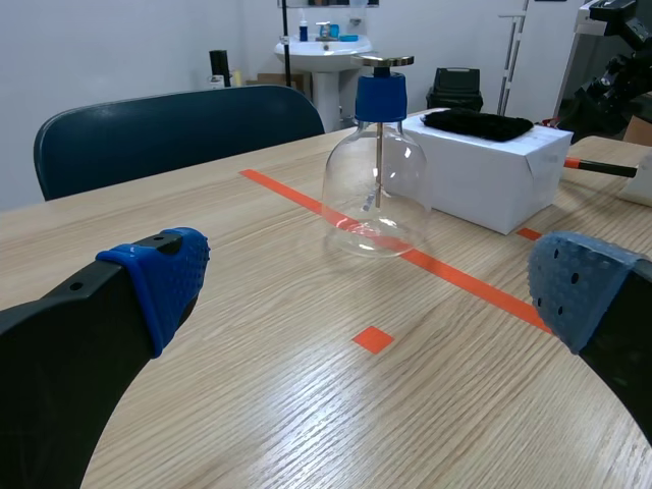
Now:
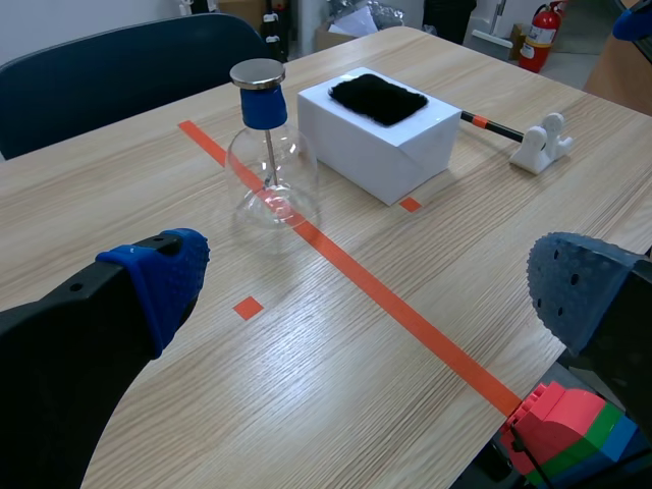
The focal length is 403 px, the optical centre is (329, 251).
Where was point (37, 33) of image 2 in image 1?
hidden
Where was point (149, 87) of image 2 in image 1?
[204, 144]
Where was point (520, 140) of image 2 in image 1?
[627, 173]
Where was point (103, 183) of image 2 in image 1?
[160, 218]
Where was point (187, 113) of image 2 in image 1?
[249, 163]
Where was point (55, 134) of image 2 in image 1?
[104, 182]
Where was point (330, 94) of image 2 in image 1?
[423, 121]
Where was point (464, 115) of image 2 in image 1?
hidden
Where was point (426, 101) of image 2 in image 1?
[531, 124]
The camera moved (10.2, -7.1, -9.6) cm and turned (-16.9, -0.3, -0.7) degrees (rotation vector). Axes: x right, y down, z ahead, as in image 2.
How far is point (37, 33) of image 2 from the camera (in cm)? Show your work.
Match in image 1: hidden, so can't triangulate
Depth by eye ≈ 119.9 cm
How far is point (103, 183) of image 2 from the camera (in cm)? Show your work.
Match in image 1: (160, 218)
Lens distortion: small
With the camera's turn undone = (160, 218) rotated by (16.9, 0.3, 0.7) degrees = (152, 90)
Disparity in y = 90 - 183 = -93 px
Pixels from centre = 90 - 251 = -161 px
Depth = (focal length × move down - pixels from centre × move ahead) / disparity = (403 × (-7.1) - (-161) × (-9.6)) / (-93) = (-2861.3 - 1545.6) / (-93) = -4406.9 / (-93) = 47.4 cm
